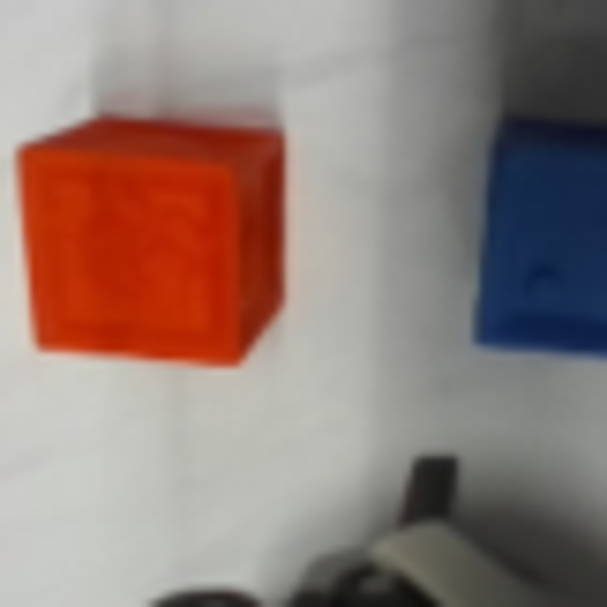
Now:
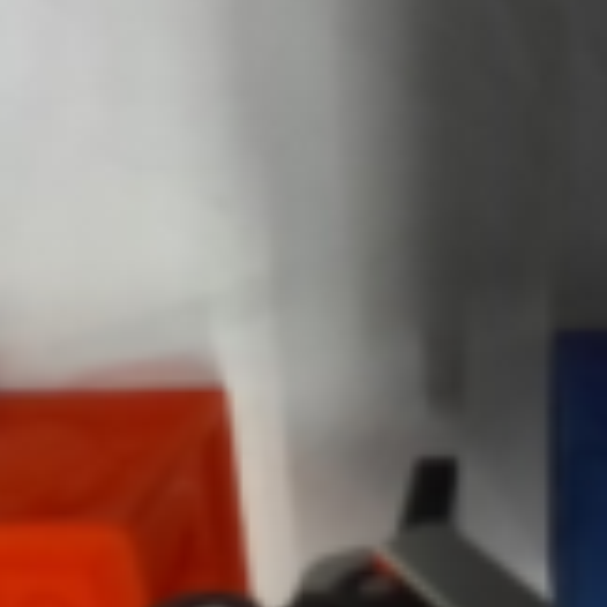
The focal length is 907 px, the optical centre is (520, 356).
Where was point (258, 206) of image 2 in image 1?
[320, 9]
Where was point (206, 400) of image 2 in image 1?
[271, 137]
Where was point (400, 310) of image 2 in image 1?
[403, 90]
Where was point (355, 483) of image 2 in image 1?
[362, 208]
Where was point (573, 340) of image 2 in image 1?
[512, 121]
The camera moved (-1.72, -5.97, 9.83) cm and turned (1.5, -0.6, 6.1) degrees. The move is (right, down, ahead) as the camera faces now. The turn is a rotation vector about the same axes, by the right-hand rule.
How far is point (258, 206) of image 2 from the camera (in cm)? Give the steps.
Same point in image 1: (320, 9)
Lens distortion: small
Corrected for the turn = (320, 9) rotated by (-1.5, 0.6, -6.1) degrees = (298, 59)
Disparity in y = 59 - 206 = -147 px
Pixels from centre = 59 - 356 = -297 px
Depth = (focal length * move down - pixels from centre * move ahead) / disparity = (907 * (-5.97) - (-297) * 9.83) / (-147) = (-5414.79 - (-2919.51)) / (-147) = -2495.28 / (-147) = 17.0 cm
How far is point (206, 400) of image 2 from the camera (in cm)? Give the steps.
Same point in image 1: (271, 137)
Lens distortion: small
Corrected for the turn = (271, 137) rotated by (-1.5, 0.6, -6.1) degrees = (262, 189)
Disparity in y = 189 - 400 = -211 px
Pixels from centre = 189 - 356 = -167 px
Depth = (focal length * move down - pixels from centre * move ahead) / disparity = (907 * (-5.97) - (-167) * 9.83) / (-211) = (-5414.79 - (-1641.61)) / (-211) = -3773.18 / (-211) = 17.9 cm
